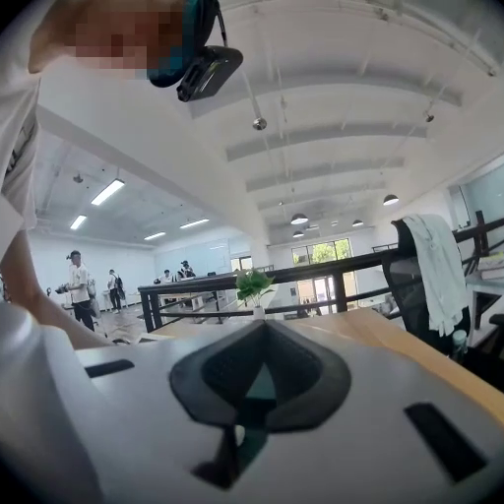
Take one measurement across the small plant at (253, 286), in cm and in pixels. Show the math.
True size ≈ 11.4 cm
Opposite edges: (248, 298), (260, 272)
Size in pixels = √((260 - 248)² + (298 - 272)²) = 29 px
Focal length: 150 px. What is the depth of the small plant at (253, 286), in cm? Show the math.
Depth = focal length × true size / size in pixels = 150 × 11.4 / 29 = 59.0 cm
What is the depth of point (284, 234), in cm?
637.6
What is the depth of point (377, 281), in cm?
489.4
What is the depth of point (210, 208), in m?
2.486
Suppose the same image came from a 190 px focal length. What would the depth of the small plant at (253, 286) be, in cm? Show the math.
Depth = focal length × true size / size in pixels = 190 × 11.4 / 29 = 74.7 cm
